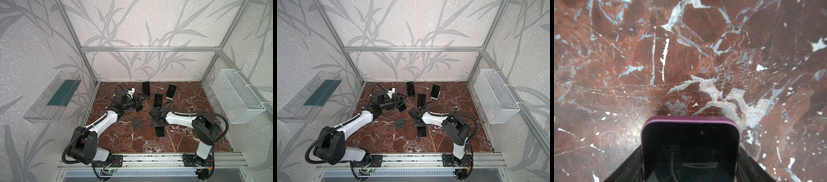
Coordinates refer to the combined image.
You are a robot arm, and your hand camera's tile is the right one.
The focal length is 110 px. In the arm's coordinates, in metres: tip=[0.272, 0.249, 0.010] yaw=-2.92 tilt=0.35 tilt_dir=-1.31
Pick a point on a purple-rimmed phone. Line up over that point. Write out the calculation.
Purple-rimmed phone: at (690, 149)
Spot straight below the gripper: (686, 148)
Error right in the image ≈ 0.003 m
Error up in the image ≈ 0.009 m
Image right, in the arm's axes = (cos(yaw), sin(yaw)) = (cos(-2.92), sin(-2.92)) = (-0.976, -0.220)
Image up, in the arm's axes = (-sin(yaw), cos(yaw)) = (0.220, -0.976)
Move = error right * image right + error up * image up = 0.003 * (-0.976, -0.220) + 0.009 * (0.220, -0.976) = (-0.001, -0.009) m
New position = tip + move = (0.272, 0.249) + (-0.001, -0.009) = (0.271, 0.240) m
Length of the move = sqrt((-0.001)^2 + (-0.009)^2) = 0.009 m
Lined up to begin with (within 0.02 m)? 0.009 < 0.02, so yes
